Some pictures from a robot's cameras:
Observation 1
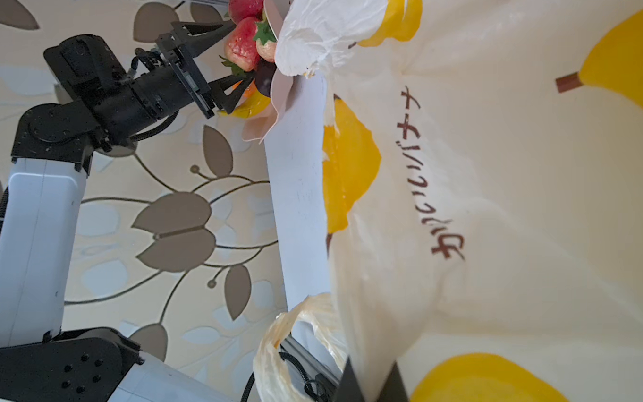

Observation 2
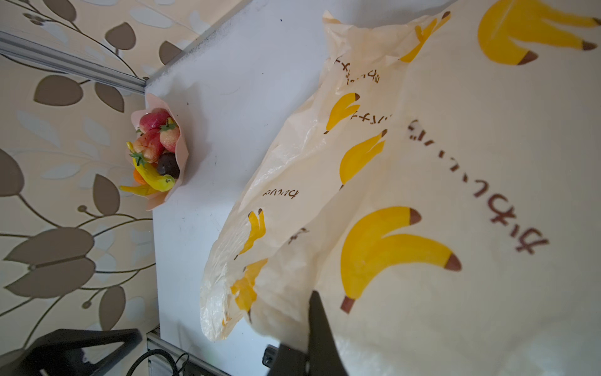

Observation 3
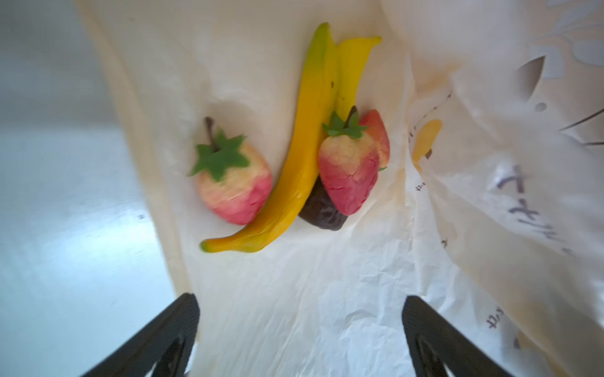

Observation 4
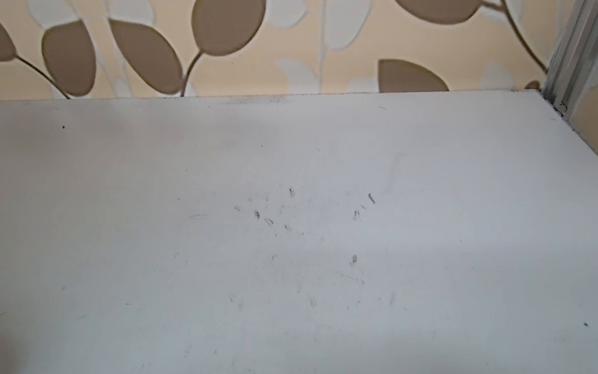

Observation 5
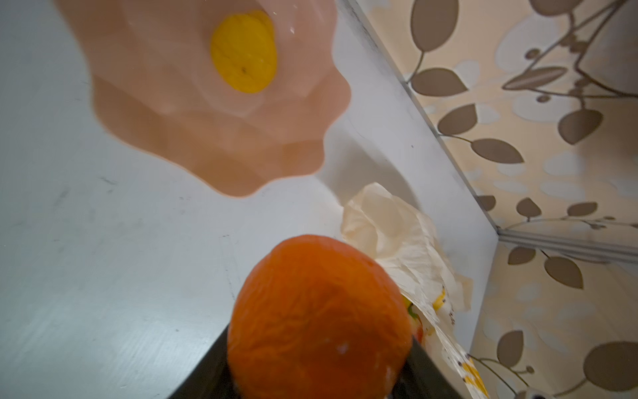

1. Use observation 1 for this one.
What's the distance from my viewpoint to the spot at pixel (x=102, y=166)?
68.4 centimetres
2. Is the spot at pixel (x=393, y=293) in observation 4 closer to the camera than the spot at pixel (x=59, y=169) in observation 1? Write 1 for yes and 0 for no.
1
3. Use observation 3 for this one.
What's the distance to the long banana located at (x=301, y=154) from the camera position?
19.3 centimetres
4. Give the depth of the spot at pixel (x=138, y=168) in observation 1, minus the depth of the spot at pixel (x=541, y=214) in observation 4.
43.3 centimetres
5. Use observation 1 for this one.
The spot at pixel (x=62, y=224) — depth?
39.7 centimetres
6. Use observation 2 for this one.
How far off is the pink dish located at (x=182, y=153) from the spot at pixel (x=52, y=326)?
52.7 centimetres
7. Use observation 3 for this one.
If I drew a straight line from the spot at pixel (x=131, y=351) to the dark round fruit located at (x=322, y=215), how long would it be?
16.3 centimetres
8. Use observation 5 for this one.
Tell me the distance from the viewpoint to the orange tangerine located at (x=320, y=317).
6.1 centimetres
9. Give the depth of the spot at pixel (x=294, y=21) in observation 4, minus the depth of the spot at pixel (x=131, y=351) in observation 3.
40.0 centimetres
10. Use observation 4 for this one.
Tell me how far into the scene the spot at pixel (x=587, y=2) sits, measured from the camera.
36.0 centimetres
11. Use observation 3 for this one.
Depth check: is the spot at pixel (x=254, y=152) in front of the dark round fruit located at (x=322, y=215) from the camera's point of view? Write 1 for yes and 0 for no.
1
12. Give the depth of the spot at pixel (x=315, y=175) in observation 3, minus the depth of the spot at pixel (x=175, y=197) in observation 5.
-3.4 centimetres
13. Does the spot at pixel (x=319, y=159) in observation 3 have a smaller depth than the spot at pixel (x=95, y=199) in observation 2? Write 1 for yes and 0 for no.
1
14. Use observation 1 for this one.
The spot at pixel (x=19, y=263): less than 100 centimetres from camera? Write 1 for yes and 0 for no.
1
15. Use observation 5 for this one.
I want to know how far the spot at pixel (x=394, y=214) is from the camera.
30.4 centimetres
